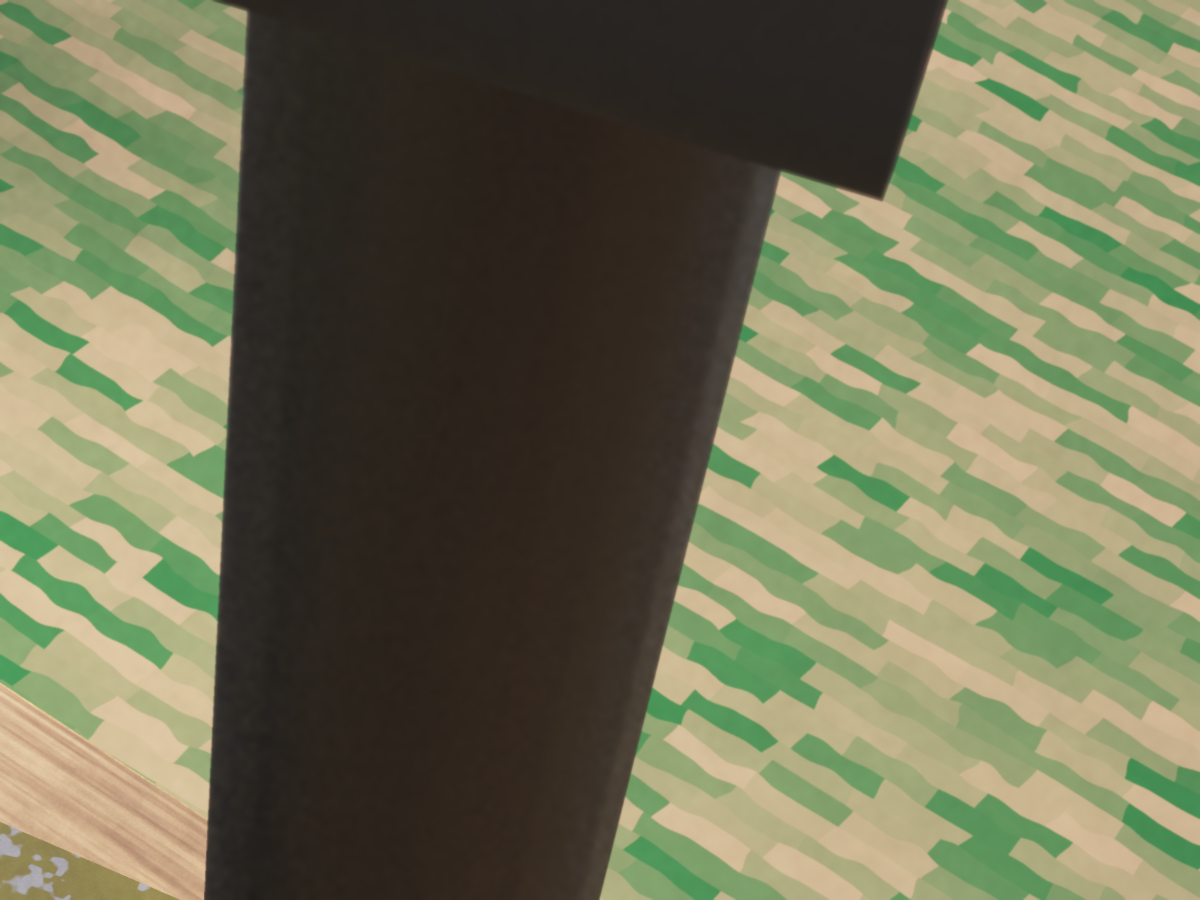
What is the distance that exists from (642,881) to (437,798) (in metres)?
1.55

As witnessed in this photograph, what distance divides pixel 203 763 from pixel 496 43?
1.68m

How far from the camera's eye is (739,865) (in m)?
1.92

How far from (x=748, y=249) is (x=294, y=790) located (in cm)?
9.3

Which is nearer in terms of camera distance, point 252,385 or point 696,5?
point 696,5

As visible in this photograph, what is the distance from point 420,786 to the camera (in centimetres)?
36.0

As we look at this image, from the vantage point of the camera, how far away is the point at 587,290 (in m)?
0.29

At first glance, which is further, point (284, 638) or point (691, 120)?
point (284, 638)

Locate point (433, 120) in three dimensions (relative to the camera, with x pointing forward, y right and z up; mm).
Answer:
(275, -13, 26)

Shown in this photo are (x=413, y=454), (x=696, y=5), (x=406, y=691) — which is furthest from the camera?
(x=406, y=691)

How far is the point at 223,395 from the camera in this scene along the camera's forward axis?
2.13 meters

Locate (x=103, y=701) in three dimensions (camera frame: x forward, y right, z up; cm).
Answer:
(192.7, -27.2, -13.8)

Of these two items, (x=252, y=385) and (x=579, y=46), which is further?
(x=252, y=385)

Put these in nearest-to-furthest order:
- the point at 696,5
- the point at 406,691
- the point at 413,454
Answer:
1. the point at 696,5
2. the point at 413,454
3. the point at 406,691

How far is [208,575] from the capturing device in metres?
2.01

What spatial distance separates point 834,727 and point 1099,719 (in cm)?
16.3

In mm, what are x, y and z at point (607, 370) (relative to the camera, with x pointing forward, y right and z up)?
(303, 1, 7)

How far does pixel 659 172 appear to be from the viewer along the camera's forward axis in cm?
28.2

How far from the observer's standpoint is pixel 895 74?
0.808 ft

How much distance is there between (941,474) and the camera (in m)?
2.19

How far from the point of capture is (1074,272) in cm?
236.9

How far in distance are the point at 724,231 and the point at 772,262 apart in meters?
2.03

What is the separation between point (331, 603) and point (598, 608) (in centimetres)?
2.6
